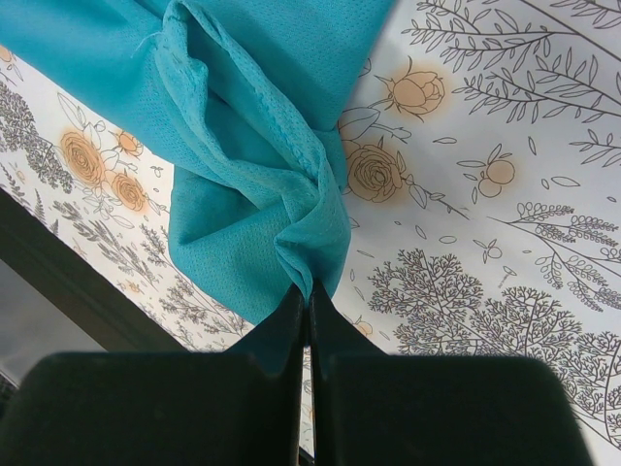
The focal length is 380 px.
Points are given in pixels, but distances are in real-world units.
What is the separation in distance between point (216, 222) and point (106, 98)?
0.088 metres

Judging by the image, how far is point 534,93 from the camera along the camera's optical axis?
0.424ft

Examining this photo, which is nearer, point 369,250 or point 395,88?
point 395,88

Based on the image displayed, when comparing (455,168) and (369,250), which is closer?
(455,168)

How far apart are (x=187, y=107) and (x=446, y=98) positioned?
0.100 meters

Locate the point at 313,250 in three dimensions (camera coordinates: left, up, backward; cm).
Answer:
(-0.1, -0.5, -14.5)

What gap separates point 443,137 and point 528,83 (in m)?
0.033

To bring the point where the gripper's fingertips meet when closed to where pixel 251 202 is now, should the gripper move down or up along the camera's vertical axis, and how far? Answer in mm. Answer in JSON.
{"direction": "up", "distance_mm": 34}

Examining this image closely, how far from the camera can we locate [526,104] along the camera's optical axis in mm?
132

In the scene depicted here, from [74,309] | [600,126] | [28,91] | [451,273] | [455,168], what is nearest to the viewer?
[600,126]

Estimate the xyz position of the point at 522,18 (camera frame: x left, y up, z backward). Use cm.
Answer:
(-6.8, 7.0, -12.1)

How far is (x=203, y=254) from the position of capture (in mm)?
150

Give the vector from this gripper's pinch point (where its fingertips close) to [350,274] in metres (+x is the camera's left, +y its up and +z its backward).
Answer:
(-0.023, -0.001, -0.057)

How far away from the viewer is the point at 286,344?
8.3cm

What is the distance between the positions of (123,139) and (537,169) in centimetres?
22.1

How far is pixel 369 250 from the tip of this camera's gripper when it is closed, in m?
0.055

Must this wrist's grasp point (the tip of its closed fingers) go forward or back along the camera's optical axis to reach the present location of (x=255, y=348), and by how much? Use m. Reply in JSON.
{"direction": "back", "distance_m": 0.068}

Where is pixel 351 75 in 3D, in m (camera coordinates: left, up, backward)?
(-0.016, 0.064, -0.149)

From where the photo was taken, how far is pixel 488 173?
14.9 centimetres

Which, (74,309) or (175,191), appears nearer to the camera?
(175,191)

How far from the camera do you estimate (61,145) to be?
0.262m

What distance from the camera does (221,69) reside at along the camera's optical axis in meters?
0.154

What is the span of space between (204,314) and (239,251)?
0.520 ft

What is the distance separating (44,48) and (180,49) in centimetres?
10.3

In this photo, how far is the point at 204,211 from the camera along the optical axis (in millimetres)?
168

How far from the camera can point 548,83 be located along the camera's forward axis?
0.126m

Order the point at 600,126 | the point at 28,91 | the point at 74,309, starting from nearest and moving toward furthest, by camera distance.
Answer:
the point at 600,126, the point at 28,91, the point at 74,309
